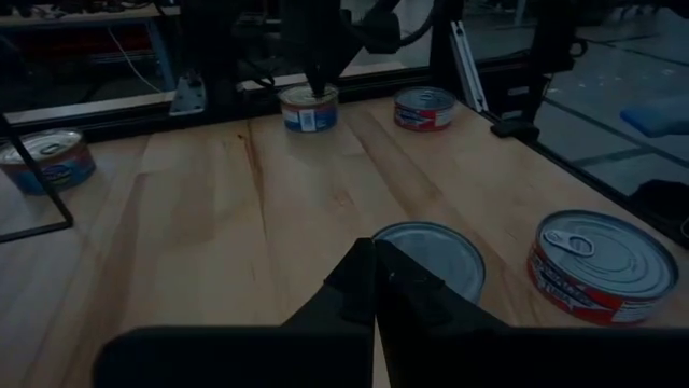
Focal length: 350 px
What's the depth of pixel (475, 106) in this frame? around 54cm
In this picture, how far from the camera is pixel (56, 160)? around 38cm
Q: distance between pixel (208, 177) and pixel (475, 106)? around 40cm
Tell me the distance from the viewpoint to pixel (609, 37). around 415cm
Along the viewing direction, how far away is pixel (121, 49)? around 281cm
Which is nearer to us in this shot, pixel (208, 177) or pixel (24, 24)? pixel (208, 177)
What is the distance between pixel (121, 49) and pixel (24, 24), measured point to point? around 83cm
